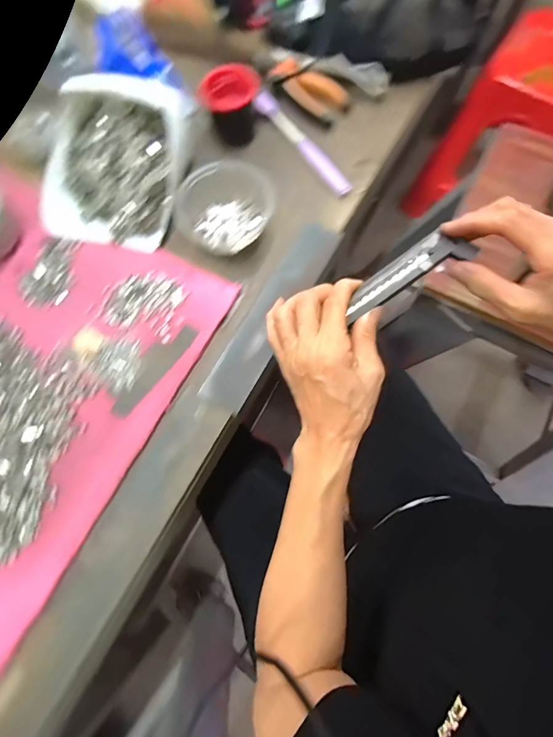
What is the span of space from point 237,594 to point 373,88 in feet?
2.29

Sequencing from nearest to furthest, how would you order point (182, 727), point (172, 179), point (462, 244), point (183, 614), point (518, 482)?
point (462, 244)
point (172, 179)
point (182, 727)
point (518, 482)
point (183, 614)

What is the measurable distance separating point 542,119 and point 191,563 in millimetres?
1452

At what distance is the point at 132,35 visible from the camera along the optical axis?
460mm

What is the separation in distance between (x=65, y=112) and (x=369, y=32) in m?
0.42

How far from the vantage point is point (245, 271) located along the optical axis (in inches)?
17.01

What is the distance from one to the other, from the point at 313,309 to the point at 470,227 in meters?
0.13

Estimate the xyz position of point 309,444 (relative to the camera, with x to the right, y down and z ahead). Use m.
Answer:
(0.027, 0.062, 0.294)

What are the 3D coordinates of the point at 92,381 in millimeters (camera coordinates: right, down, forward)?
(-196, 13, 382)

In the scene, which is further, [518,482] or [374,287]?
[518,482]

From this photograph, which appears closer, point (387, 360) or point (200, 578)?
point (387, 360)

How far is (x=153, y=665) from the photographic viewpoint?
98.7cm

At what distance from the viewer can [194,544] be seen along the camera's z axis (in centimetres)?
99.0

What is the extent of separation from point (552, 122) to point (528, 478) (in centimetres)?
85.6

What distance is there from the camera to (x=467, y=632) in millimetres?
205

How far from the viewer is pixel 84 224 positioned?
1.436 feet

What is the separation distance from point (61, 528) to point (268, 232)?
0.39m

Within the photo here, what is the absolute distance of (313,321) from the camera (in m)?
0.28

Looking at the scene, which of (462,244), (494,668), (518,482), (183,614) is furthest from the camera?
(183,614)

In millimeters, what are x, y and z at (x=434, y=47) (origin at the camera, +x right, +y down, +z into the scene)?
(194, -395, 441)

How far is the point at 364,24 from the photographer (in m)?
0.49

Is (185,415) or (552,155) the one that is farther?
(552,155)

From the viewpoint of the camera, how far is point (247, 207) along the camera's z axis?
0.43 metres
